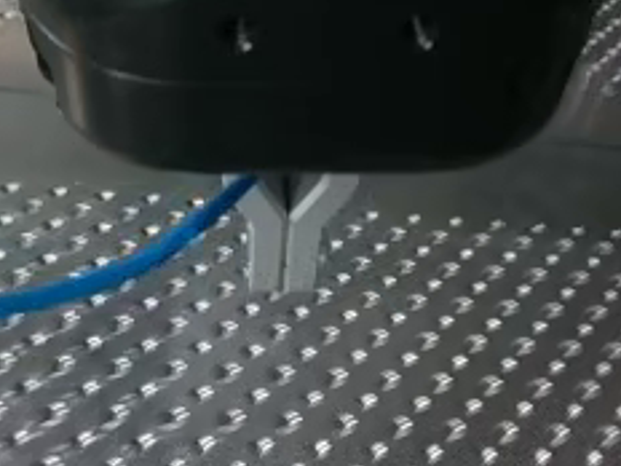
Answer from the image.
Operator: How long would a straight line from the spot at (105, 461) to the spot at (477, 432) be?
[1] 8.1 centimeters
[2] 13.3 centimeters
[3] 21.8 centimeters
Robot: 2
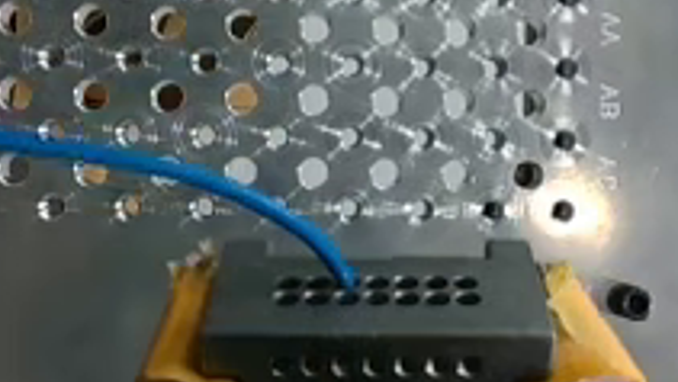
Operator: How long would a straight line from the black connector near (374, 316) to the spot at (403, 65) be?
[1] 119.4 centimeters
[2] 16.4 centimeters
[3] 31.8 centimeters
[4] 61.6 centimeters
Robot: 2
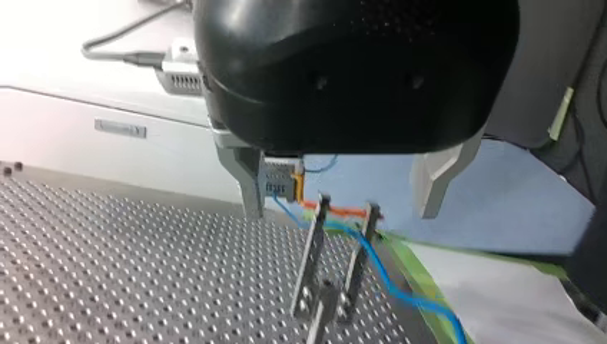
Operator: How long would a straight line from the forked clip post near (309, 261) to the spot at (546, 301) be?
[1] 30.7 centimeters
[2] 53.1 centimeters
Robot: 2
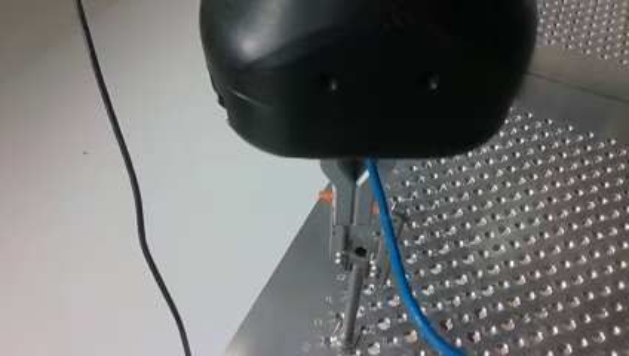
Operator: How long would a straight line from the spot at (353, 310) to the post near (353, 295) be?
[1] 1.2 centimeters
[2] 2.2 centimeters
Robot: 2
